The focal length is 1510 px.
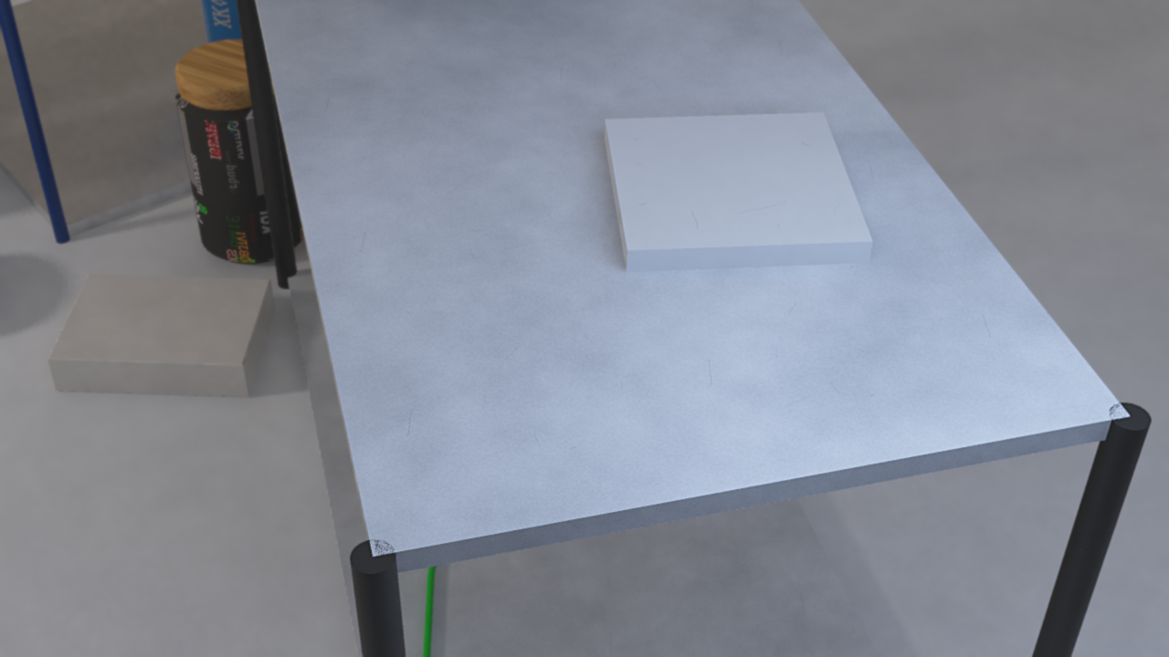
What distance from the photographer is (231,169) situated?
91.5 cm

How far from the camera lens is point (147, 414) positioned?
85.8 cm

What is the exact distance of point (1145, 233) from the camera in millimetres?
1007

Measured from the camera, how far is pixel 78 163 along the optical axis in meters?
1.039

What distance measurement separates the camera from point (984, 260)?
1.769 ft

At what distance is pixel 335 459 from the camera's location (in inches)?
32.27

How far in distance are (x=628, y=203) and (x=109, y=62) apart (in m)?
0.724

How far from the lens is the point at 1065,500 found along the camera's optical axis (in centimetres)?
81.5

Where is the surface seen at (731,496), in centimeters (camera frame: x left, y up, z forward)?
(-4.4, -5.0, 45.1)

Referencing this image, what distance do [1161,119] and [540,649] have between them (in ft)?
2.205

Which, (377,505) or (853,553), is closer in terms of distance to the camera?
(377,505)

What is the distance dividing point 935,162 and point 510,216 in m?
0.588

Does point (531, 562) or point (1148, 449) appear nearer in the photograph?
point (531, 562)

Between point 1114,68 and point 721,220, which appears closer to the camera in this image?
point 721,220

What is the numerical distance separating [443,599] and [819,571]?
0.619ft

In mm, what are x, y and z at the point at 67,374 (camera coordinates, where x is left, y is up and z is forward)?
(295, -26, 864)

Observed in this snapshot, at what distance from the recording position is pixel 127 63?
1.146m
